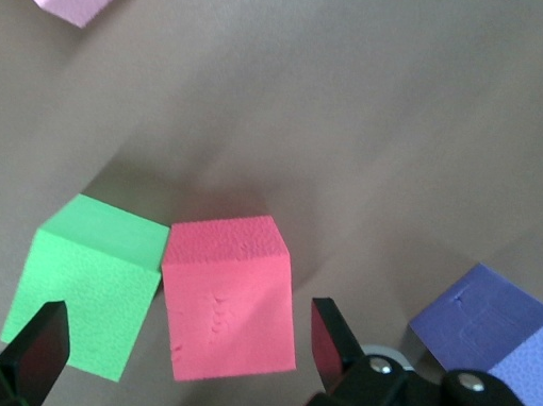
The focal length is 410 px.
**From the wrist camera, does the green block at 95,256 show up left or right of the gripper?**
Left.

**whats the distance to the pinkish-red block at 226,267 from the gripper fingers
No need to be exact.**
3 centimetres.

**How far off is the purple block at 483,317 from the fingertips in each gripper direction? No need to be exact.**
Right: 16 centimetres / down: 4 centimetres / forward: 6 centimetres.

**Along the approach direction, how far must the gripper still advance to reach the green block at 95,256? No need to be exact.**
3 centimetres.

